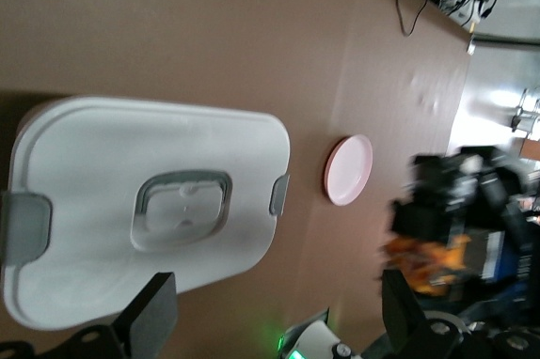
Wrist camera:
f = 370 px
Prompt: In which horizontal direction must the box at pixel (x=95, y=138) be translated to be centred in the frame?
Response: right

Prompt: Horizontally, does moving the gripper right lead away from the switch at pixel (x=427, y=256)? Reply YES or NO.
Response: NO

Prompt: The switch at pixel (x=427, y=256) doesn't move. Which direction in the frame, up or down, does the box at pixel (x=95, y=138) have to travel to reach it?
Response: down

Prompt: Moving 20 centimetres along the pointing direction, do the gripper's fingertips overshoot the switch at pixel (x=427, y=256)? Reply YES or NO.
Response: YES

